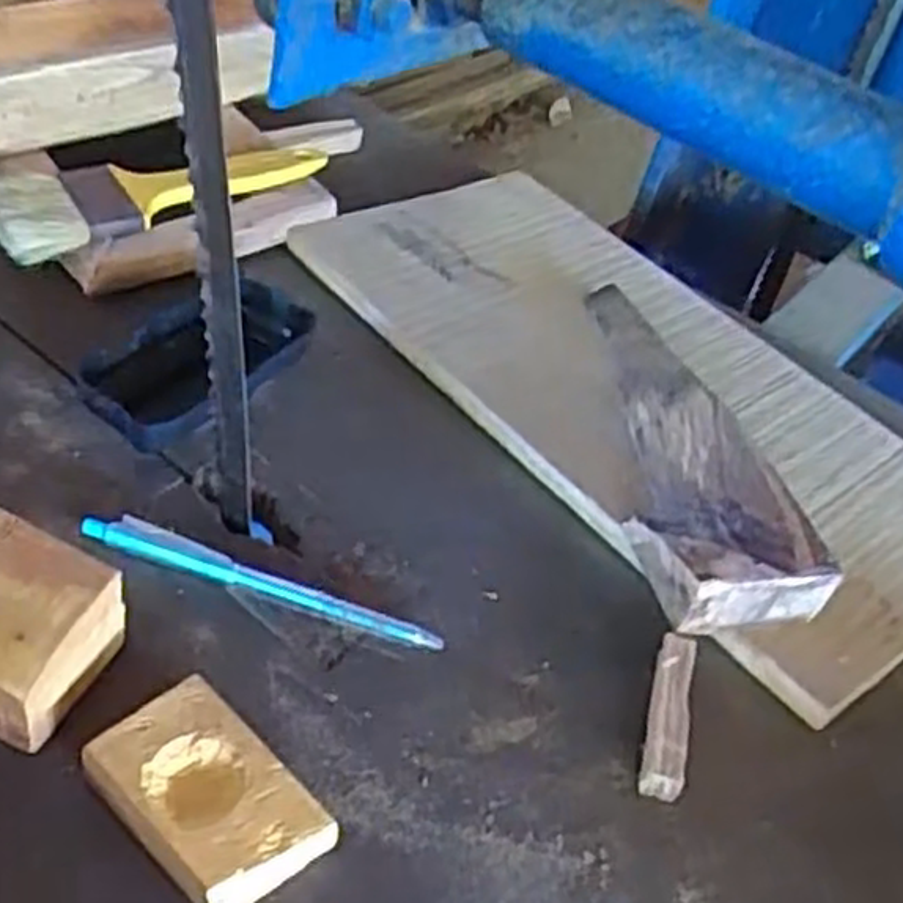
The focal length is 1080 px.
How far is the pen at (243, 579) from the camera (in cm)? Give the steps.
Edges: (82, 520), (443, 645)
Actual size across the view ≈ 14.3 cm
Apparent size = √((443 - 82)² + (645 - 520)²) = 382 px
Depth = focal length · actual size / apparent size = 1080 · 14.3 / 382 = 40.4 cm
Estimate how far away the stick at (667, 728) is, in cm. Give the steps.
Edges: (676, 633), (661, 801)
Actual size across the view ≈ 6.1 cm
Apparent size = √((676 - 661)² + (801 - 633)²) = 169 px
Depth = focal length · actual size / apparent size = 1080 · 6.1 / 169 = 39.0 cm
